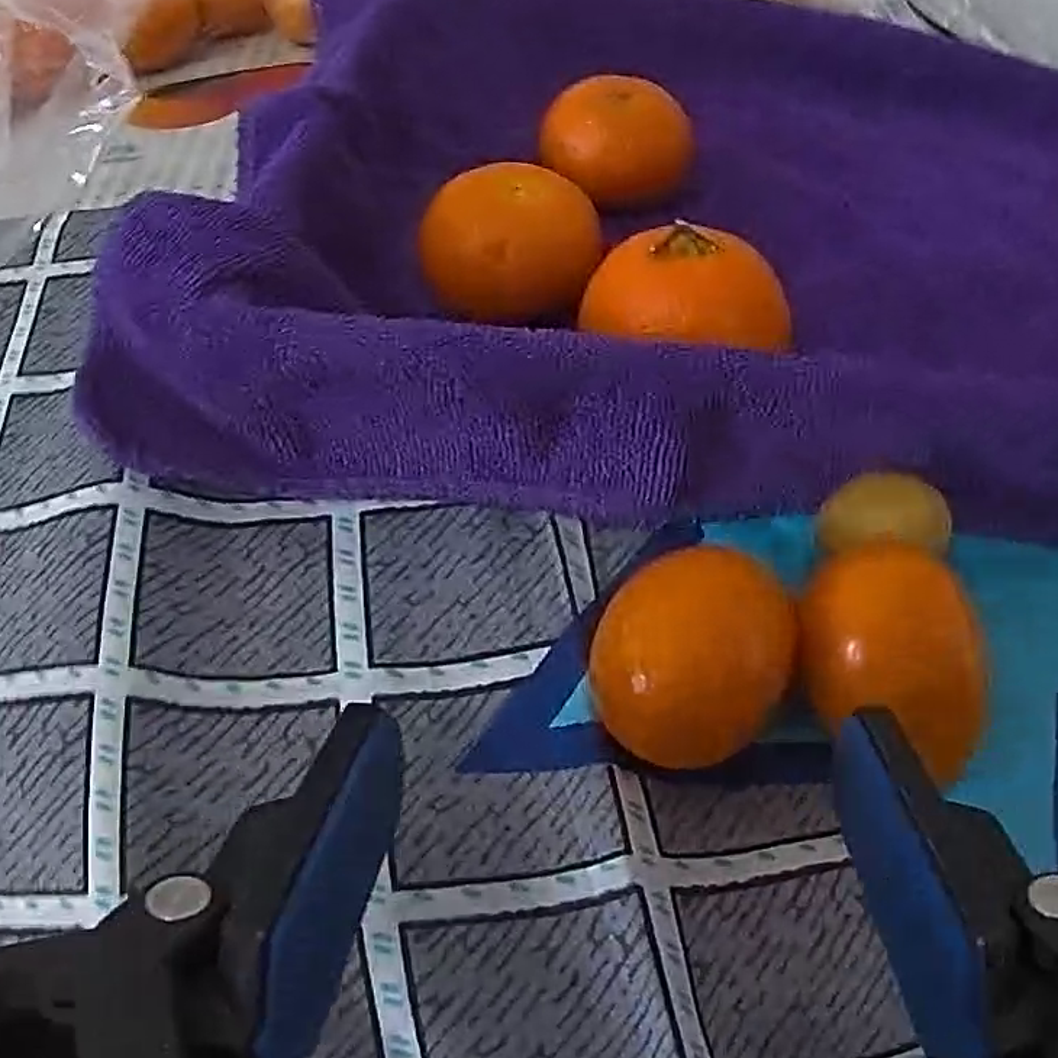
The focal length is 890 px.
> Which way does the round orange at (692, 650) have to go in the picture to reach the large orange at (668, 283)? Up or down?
up
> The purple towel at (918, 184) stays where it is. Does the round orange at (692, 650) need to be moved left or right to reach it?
right
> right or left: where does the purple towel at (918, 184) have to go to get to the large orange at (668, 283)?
left
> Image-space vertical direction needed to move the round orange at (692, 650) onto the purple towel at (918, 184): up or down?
up
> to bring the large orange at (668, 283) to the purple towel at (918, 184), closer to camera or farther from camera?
farther
